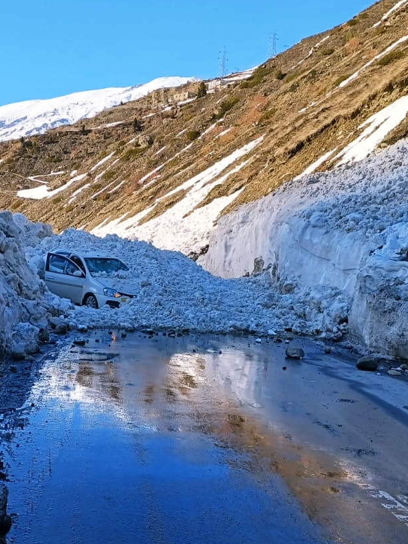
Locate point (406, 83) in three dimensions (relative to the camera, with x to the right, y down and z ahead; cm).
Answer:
(843, -783, 3071)

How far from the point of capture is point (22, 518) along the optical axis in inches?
199

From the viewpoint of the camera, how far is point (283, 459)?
22.1 ft

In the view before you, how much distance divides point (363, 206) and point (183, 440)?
15550 millimetres

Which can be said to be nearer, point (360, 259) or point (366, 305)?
point (366, 305)

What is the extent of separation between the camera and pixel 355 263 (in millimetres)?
18839

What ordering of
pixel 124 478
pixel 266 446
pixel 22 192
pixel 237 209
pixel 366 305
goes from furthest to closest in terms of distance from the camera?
pixel 22 192 → pixel 237 209 → pixel 366 305 → pixel 266 446 → pixel 124 478

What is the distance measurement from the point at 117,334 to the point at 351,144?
15.9m

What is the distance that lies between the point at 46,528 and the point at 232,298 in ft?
50.1

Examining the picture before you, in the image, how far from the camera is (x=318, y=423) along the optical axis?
26.7ft

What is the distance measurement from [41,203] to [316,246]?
51465mm

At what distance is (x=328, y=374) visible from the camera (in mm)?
11597

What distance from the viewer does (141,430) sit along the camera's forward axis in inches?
297

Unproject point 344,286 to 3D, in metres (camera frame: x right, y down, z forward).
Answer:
(3.67, 0.38, 19.01)

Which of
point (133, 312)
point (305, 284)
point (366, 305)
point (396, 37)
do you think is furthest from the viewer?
point (396, 37)

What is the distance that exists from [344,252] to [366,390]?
988 cm

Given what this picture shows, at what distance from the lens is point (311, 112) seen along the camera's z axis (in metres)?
38.7

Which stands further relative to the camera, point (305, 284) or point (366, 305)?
point (305, 284)

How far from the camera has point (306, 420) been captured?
8.26 meters

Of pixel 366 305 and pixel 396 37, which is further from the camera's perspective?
pixel 396 37

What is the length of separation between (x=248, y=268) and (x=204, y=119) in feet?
129

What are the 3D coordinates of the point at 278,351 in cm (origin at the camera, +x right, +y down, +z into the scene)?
(146, 157, 1406)

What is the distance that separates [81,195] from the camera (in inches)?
2479
